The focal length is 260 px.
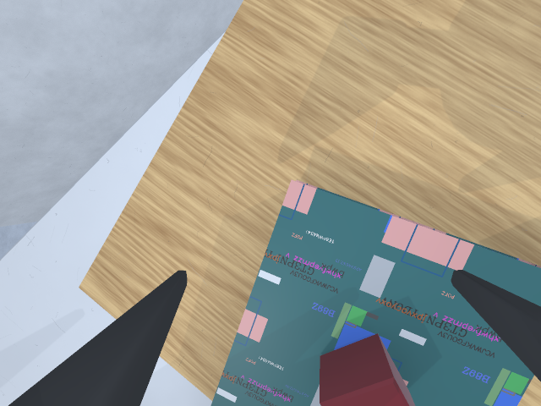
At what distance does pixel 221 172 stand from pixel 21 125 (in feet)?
1.819

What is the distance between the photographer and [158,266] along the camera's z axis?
0.169m

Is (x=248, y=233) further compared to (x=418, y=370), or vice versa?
(x=248, y=233)

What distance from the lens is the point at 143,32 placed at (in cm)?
48.7

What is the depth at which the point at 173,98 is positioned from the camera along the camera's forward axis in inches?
6.20

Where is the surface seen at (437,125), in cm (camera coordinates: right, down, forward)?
(8.4, -3.9, 13.2)

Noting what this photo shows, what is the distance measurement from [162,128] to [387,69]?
13.0 centimetres

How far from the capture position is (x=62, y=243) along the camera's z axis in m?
0.182

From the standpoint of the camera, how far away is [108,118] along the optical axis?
2.013 ft

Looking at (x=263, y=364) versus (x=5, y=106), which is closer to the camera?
(x=263, y=364)

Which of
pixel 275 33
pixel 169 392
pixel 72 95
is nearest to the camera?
pixel 275 33

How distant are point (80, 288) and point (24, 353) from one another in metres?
0.077

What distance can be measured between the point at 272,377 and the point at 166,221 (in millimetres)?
106

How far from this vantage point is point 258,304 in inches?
5.11

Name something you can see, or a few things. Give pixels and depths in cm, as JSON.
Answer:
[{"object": "block", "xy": [362, 376], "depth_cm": 10.0}, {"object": "book", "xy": [363, 293], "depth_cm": 12.0}]

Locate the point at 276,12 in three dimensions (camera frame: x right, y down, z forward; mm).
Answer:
(3, -103, 142)

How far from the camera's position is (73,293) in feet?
0.603

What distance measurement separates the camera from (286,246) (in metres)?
0.125
